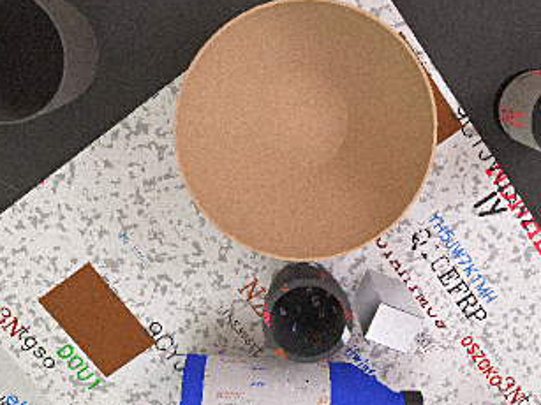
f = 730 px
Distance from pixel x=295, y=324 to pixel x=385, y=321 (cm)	8.2 centimeters
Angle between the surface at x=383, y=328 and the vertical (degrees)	89°
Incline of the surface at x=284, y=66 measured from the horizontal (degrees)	40°
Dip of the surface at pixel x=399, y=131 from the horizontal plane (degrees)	56°
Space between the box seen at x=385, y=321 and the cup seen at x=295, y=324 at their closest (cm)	0.7 centimeters
